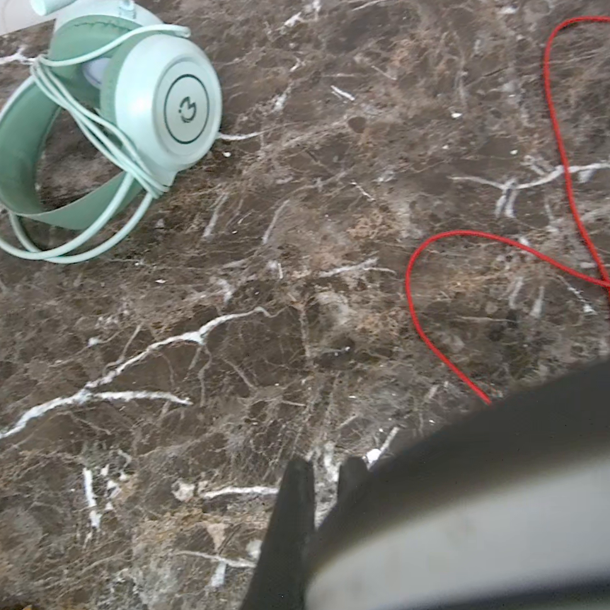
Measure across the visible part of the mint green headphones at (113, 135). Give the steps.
Actual size ~ 17.9 cm
Edge pixels: (7, 100), (194, 162)
Apparent size = sqrt((194 - 7)**2 + (162 - 100)**2) = 197 px
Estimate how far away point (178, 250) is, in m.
0.365
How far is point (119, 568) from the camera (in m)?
0.294
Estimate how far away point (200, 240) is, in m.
0.365
